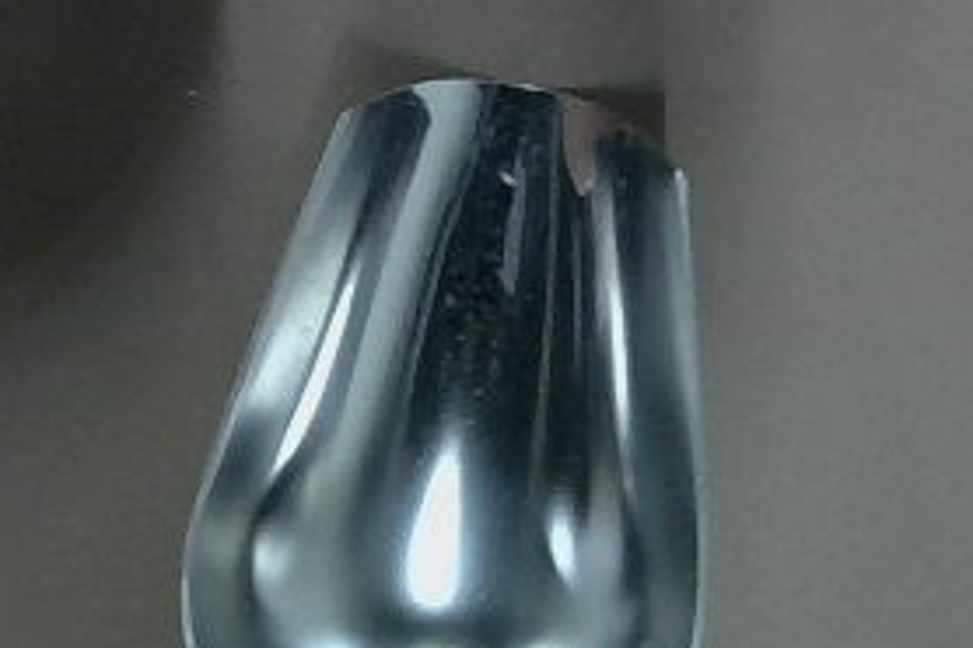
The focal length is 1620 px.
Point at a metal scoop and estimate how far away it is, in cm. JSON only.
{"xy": [446, 520], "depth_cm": 31.4}
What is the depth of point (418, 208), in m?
0.32
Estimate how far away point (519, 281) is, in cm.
32.0
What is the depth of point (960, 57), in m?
0.34
